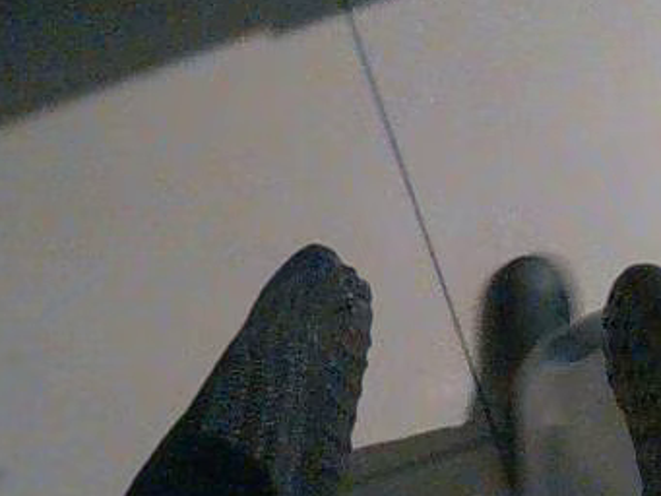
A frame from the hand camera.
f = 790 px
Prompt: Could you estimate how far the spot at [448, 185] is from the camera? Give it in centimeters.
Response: approximately 63.3 cm

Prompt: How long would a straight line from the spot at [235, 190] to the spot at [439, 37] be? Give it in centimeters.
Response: approximately 21.2 cm

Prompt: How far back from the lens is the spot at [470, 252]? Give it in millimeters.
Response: approximately 628 mm

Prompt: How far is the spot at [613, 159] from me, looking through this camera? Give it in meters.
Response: approximately 0.609 m

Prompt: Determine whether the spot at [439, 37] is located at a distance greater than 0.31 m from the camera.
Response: yes

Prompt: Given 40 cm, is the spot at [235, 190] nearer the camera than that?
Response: no

